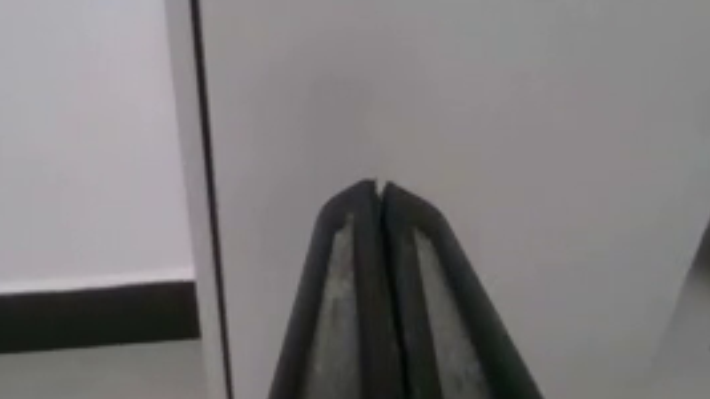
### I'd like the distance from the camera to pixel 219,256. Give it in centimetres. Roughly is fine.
About 36 cm.

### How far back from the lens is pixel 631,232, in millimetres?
About 404 mm.

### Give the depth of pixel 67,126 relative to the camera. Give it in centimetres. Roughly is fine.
About 62 cm.

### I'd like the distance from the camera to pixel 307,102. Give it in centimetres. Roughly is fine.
About 32 cm.

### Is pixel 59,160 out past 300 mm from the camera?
Yes.

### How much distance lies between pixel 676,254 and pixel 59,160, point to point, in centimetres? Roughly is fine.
About 43 cm.

